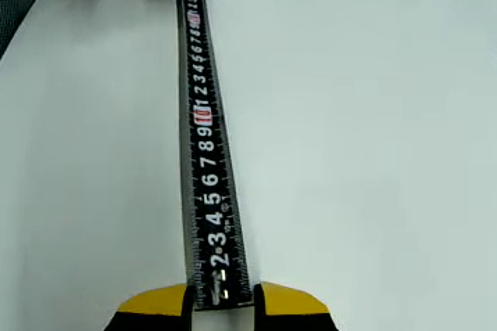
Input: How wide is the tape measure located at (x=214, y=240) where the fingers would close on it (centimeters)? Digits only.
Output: 2.5
